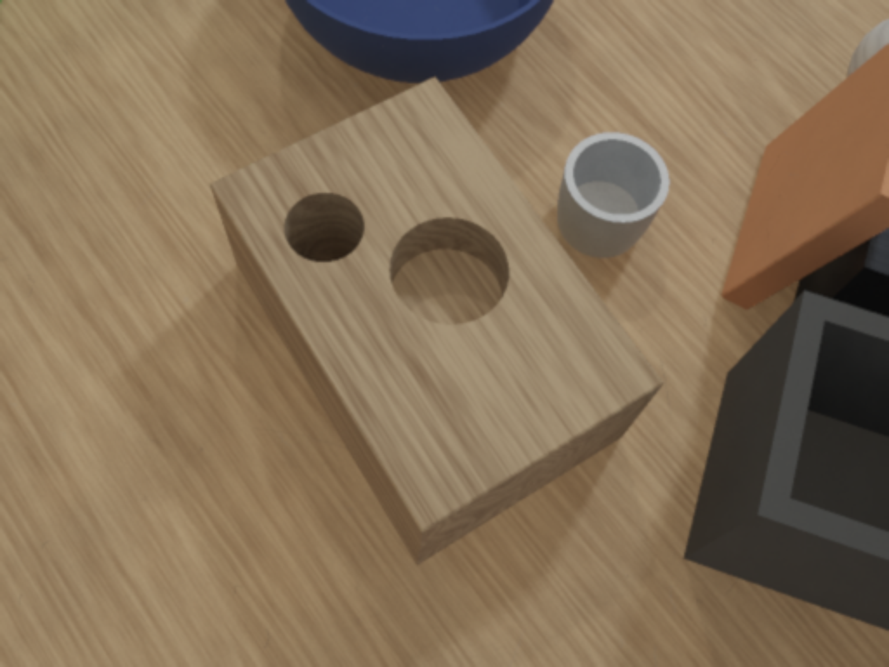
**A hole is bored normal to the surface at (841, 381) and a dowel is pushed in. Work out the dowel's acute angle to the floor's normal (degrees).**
About 90 deg.

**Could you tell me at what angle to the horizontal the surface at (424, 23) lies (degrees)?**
About 0 deg.

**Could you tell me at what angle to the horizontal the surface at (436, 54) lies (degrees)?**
About 85 deg.

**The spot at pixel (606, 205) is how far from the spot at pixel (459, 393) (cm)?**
About 10.3 cm.

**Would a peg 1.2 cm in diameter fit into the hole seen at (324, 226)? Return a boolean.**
True

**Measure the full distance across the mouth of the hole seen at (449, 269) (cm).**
About 3.1 cm.

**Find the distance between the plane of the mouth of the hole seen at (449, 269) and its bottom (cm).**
About 1.8 cm.

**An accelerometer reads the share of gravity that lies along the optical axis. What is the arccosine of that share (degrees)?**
About 23 deg.

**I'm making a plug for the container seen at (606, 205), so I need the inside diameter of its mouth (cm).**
About 2.6 cm.

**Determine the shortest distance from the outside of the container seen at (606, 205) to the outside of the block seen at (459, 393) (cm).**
About 2.2 cm.

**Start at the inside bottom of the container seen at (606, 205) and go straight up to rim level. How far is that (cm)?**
About 2.2 cm.

